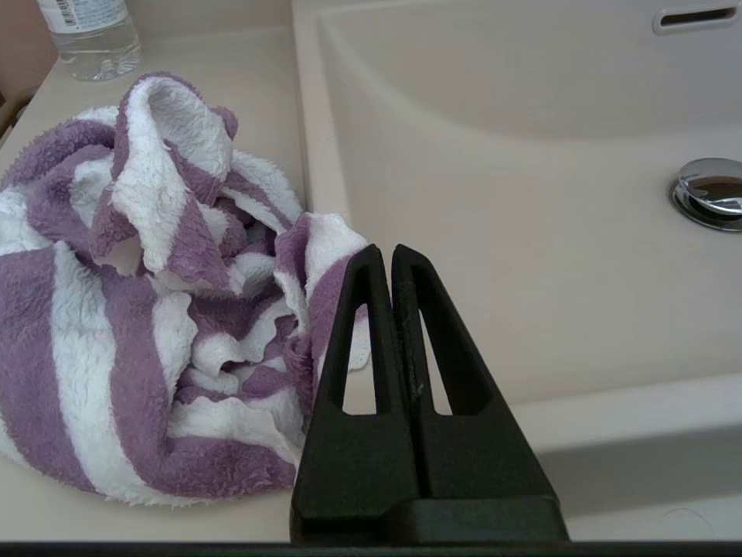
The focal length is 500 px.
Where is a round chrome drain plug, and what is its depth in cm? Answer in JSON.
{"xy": [726, 191], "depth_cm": 34.5}
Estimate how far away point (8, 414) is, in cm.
18.3
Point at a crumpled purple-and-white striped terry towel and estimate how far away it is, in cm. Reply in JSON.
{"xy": [141, 309], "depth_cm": 20.0}
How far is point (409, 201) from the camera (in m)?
0.363
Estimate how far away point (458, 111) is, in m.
0.401
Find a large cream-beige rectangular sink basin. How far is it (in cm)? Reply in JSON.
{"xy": [542, 254], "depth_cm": 32.6}
